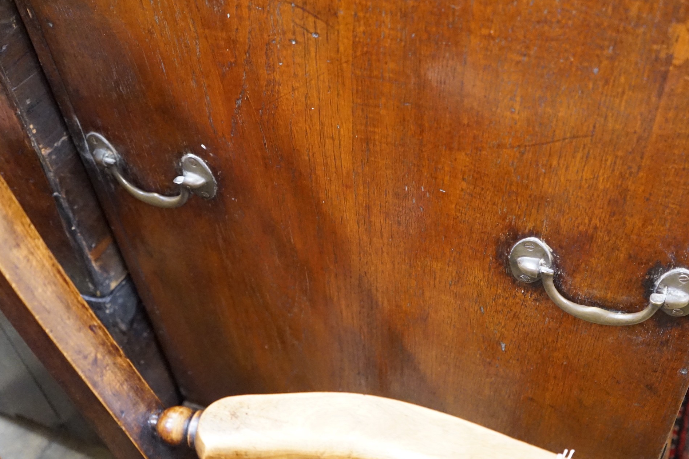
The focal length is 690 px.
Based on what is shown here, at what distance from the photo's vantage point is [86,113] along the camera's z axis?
77 centimetres

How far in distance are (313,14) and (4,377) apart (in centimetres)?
97

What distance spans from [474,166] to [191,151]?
12.1 inches

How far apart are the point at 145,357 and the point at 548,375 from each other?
611 mm

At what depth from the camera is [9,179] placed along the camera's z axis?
84 centimetres

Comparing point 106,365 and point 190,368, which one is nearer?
point 106,365

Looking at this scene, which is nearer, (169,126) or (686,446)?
(169,126)

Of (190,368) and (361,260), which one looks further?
(190,368)

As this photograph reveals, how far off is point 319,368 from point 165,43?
1.54ft

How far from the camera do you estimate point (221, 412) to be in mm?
591

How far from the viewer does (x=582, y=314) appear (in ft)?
1.94

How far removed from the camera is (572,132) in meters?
0.51

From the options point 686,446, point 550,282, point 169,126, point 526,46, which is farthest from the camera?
point 686,446

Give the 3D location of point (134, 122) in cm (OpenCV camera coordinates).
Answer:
(-22, -11, 73)

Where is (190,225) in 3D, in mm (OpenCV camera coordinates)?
(-178, -5, 813)

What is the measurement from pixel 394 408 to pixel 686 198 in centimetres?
28

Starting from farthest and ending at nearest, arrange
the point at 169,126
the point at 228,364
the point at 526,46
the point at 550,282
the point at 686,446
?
the point at 686,446, the point at 228,364, the point at 169,126, the point at 550,282, the point at 526,46

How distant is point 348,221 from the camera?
688mm

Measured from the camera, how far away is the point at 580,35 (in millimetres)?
457

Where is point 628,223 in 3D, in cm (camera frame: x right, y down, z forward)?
(23, 0, 54)

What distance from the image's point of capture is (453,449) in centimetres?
52

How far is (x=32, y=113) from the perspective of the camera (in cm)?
76

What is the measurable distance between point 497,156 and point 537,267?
0.12m
